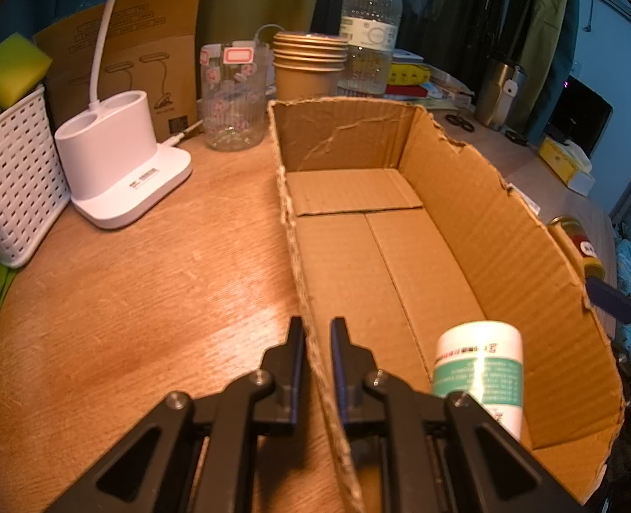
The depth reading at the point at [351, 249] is 0.171 m.
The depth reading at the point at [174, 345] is 0.118 m.
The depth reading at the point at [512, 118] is 0.797 m.
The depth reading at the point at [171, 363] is 0.112 m.
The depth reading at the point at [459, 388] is 0.080 m.
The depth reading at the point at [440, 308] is 0.148 m.
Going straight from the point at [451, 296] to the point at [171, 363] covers 0.164 m.
